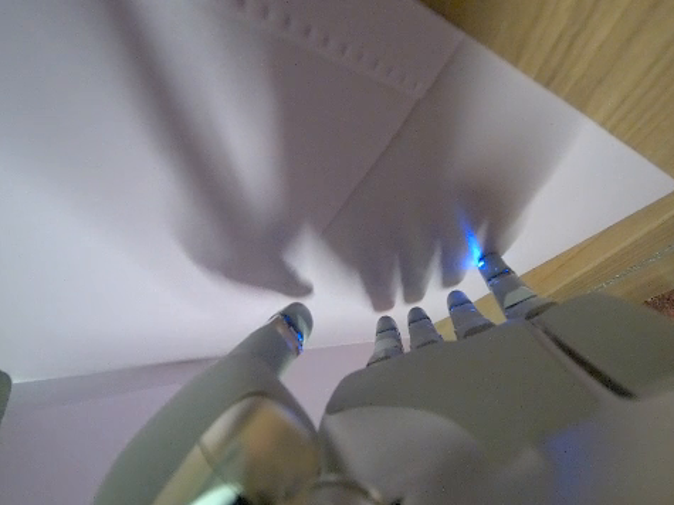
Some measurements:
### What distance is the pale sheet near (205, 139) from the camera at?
It's 7.5 centimetres away.

